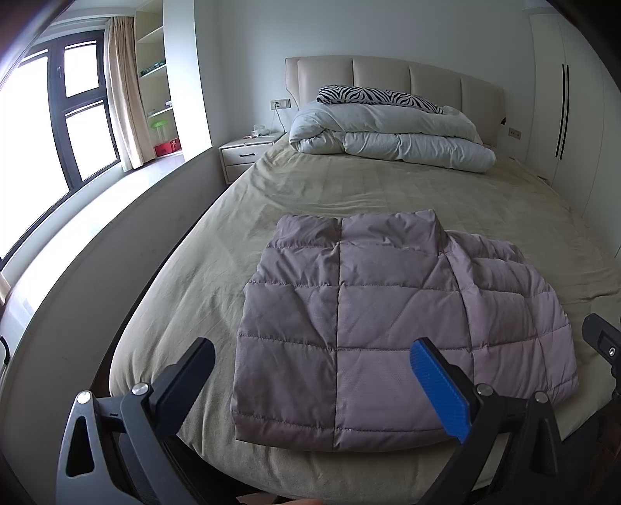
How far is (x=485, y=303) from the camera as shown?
20.8cm

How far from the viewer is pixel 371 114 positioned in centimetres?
83.2

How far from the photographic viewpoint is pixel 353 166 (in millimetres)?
825

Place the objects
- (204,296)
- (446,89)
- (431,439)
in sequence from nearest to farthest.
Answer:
1. (431,439)
2. (204,296)
3. (446,89)

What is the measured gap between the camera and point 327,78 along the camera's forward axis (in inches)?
53.22

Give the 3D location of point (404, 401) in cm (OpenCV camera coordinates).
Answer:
(8.6, 12.4, 18.4)

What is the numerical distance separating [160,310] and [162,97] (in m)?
2.183

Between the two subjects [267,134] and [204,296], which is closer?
[204,296]

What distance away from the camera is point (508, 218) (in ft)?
1.726

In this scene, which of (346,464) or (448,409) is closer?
(448,409)

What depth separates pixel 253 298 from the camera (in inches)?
9.88

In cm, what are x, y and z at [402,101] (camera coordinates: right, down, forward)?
(40.2, -73.4, 80.6)

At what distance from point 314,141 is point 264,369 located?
98.1 cm

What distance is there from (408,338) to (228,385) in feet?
0.662

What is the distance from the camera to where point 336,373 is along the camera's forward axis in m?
0.200

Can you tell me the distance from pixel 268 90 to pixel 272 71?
7.30 inches

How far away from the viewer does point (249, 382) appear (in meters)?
0.192

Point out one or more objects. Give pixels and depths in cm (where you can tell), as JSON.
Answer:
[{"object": "mauve quilted puffer jacket", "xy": [388, 322]}, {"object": "bed", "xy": [388, 190], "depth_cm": 65.7}]
